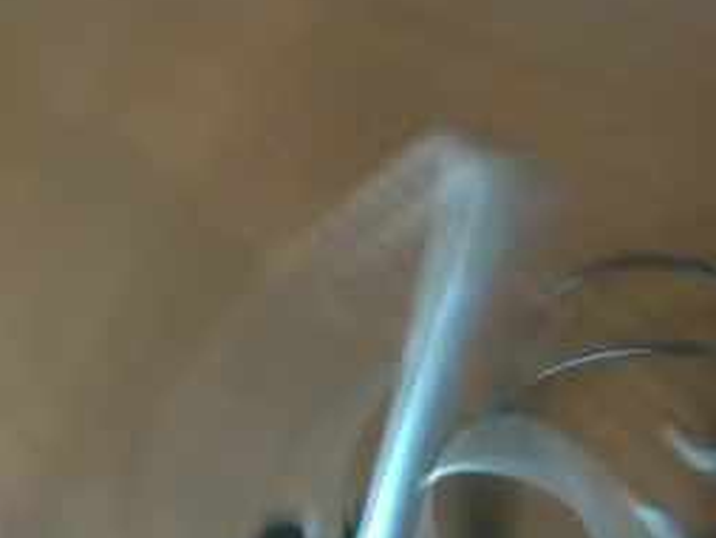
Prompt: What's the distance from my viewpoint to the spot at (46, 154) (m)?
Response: Approximately 0.720 meters.

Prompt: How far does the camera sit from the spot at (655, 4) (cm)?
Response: Looks like 38.5 centimeters.

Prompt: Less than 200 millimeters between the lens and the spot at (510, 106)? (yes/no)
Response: No

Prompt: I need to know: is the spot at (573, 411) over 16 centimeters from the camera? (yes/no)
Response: Yes

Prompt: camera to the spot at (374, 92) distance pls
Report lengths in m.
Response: The depth is 0.482 meters.

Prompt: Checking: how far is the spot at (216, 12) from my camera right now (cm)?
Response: The depth is 61.7 centimeters.

